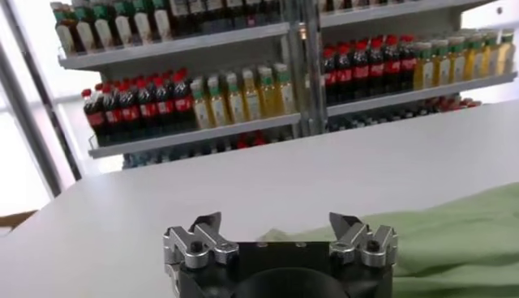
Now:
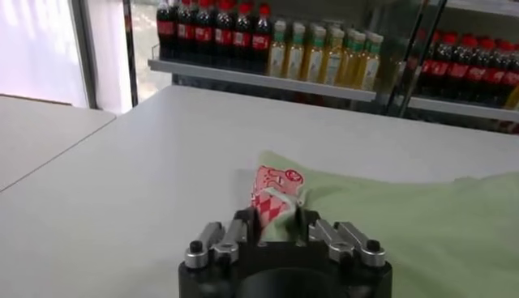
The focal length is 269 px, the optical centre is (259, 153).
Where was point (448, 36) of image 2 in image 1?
[341, 46]
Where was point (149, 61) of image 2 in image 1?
[90, 151]
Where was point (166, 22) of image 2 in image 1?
[94, 114]
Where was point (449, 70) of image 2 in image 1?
[354, 74]
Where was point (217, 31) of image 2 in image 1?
[142, 107]
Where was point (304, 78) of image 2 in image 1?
[232, 121]
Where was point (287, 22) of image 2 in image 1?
[201, 79]
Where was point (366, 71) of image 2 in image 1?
[283, 98]
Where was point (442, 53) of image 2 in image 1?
[341, 62]
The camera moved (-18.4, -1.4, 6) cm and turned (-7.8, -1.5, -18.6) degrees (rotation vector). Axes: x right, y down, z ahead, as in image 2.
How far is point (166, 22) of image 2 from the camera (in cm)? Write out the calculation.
In image 1: (94, 114)
Lens distortion: small
With the camera's turn undone = (94, 114) rotated by (7.8, 1.5, 18.6) degrees = (124, 25)
Parallax in x = 124 - 166 = -42 px
Pixels from centre = 124 - 259 = -135 px
Depth = (focal length * move right - pixels from centre * move ahead) / parallax = (269 * (-18.4) - (-135) * 6) / (-42) = (-4949.6 - (-810)) / (-42) = -4139.6 / (-42) = 98.6 cm
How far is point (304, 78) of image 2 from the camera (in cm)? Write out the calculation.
In image 1: (232, 121)
Lens distortion: small
With the camera's turn undone = (232, 121) rotated by (7.8, 1.5, 18.6) degrees = (256, 78)
Parallax in x = 256 - 304 = -48 px
Pixels from centre = 256 - 259 = -3 px
Depth = (focal length * move right - pixels from centre * move ahead) / parallax = (269 * (-18.4) - (-3) * 6) / (-48) = (-4949.6 - (-18)) / (-48) = -4931.6 / (-48) = 102.7 cm
